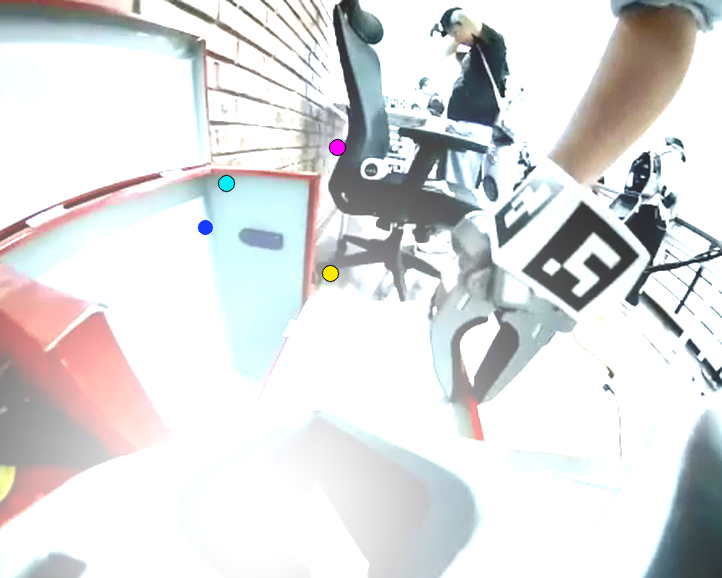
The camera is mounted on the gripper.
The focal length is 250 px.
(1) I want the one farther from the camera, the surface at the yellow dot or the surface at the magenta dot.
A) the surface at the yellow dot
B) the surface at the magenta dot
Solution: B) the surface at the magenta dot
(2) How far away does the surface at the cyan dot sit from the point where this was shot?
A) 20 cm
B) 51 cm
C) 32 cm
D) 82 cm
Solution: C) 32 cm
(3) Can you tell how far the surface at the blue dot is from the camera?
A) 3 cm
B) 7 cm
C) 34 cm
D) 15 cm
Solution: C) 34 cm
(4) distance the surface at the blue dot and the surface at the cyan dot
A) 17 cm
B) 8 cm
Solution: B) 8 cm
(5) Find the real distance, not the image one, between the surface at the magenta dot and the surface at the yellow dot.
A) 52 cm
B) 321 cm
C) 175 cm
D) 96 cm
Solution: D) 96 cm
